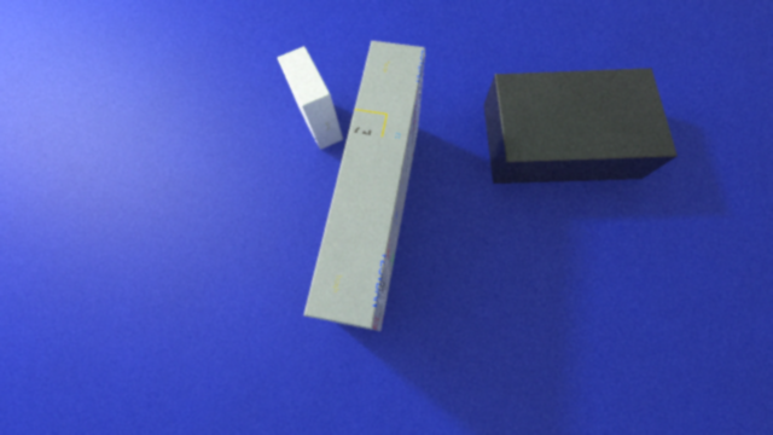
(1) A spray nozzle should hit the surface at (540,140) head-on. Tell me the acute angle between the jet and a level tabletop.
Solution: 90 degrees
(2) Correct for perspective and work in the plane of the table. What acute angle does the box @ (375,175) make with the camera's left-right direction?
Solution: 79 degrees
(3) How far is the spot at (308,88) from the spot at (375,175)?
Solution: 10.7 cm
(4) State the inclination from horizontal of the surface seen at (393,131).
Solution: 0 degrees
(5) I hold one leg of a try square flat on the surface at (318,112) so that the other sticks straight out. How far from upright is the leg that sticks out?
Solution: 90 degrees
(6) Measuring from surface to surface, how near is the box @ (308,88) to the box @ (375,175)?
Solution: 2.9 cm
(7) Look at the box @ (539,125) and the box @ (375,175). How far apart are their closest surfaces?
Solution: 6.2 cm
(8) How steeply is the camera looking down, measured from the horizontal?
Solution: 72 degrees
